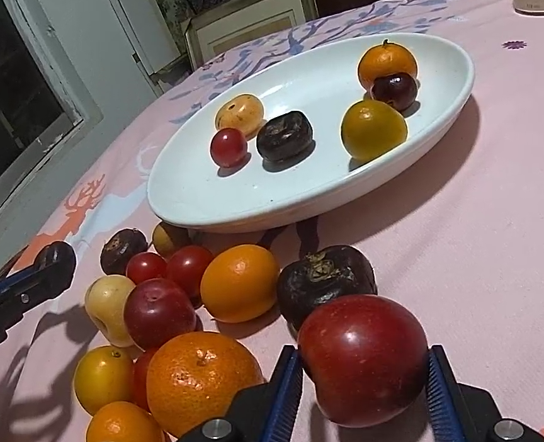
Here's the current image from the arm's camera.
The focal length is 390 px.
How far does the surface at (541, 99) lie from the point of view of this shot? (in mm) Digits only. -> 214
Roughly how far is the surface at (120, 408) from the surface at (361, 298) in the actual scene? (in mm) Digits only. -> 115
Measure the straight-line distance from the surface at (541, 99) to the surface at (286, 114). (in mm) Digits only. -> 183
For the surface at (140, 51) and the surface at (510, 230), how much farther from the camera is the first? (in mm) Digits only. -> 1371
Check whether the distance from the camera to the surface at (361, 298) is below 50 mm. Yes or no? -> no
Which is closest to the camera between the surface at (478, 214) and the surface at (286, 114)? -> surface at (478, 214)
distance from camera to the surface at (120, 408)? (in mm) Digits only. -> 146
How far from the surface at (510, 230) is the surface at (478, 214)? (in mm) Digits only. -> 19
